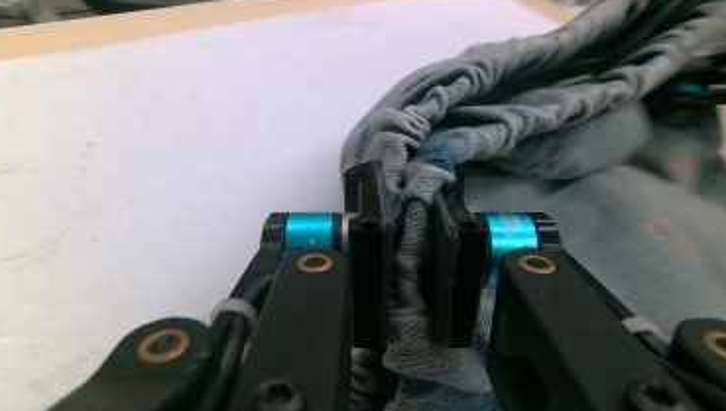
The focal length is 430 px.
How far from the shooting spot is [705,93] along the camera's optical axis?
0.772 feet

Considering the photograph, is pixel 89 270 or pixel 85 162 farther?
pixel 85 162

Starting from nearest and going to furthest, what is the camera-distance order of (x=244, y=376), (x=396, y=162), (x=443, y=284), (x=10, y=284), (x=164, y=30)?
(x=244, y=376), (x=443, y=284), (x=396, y=162), (x=10, y=284), (x=164, y=30)

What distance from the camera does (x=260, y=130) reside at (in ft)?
0.774

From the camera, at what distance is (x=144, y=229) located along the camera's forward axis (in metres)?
0.180

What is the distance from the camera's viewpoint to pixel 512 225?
0.284 ft

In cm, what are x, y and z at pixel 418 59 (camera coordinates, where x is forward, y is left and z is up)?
(32.2, -4.2, 11.1)

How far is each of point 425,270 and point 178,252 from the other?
120 millimetres

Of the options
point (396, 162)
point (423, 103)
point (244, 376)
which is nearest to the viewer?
point (244, 376)

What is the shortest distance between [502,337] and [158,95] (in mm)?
235

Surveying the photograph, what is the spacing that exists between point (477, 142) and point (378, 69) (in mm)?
192

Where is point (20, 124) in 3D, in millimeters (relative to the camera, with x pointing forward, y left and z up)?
(207, 168, 40)

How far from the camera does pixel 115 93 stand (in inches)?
9.26

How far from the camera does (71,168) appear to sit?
195mm

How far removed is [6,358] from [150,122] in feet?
0.418

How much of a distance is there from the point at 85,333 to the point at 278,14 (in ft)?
0.915

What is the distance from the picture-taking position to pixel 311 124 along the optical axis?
0.247 metres

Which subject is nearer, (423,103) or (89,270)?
(423,103)

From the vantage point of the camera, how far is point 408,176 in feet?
0.351

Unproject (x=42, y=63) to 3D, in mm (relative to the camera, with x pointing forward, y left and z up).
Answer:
(243, 185, 82)

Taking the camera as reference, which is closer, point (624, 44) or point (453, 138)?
point (453, 138)

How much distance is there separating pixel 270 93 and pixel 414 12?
0.191m

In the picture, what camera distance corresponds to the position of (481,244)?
8.1 centimetres
